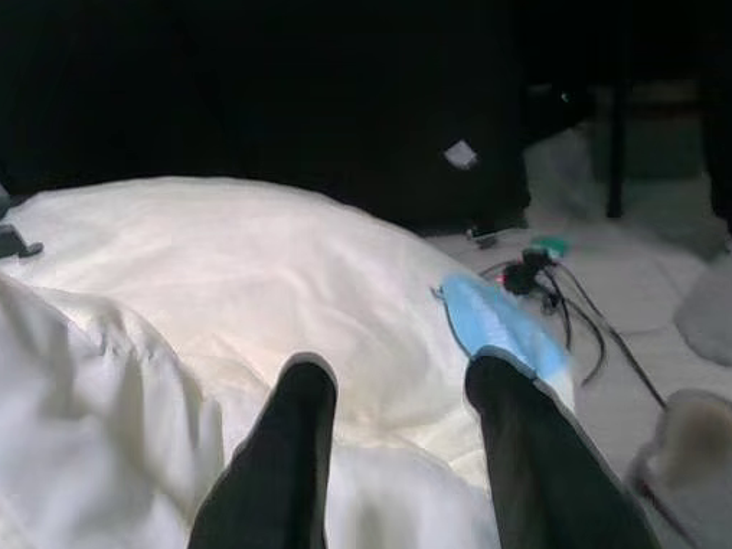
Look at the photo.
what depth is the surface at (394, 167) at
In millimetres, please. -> Approximately 975 millimetres.
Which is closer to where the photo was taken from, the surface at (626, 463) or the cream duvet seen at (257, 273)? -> The cream duvet seen at (257, 273).
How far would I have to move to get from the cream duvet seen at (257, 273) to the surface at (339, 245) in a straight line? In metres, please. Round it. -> Approximately 0.05 metres.
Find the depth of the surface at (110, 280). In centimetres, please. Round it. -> Approximately 34 centimetres.
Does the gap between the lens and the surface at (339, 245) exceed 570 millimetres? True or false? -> False.
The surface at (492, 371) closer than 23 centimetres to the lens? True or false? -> True.
